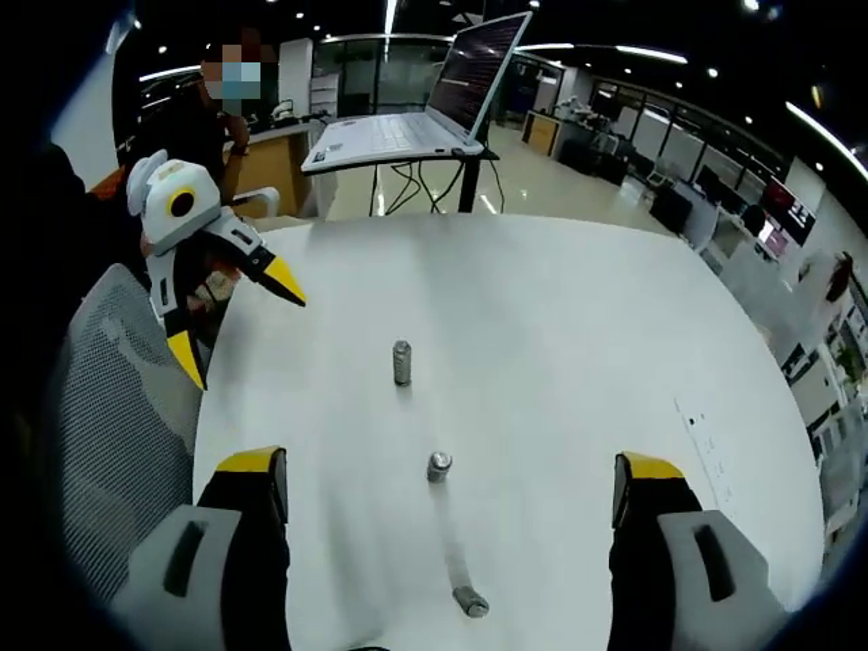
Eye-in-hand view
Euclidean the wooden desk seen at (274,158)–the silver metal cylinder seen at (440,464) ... 2127 millimeters
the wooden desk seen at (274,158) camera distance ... 1433 millimeters
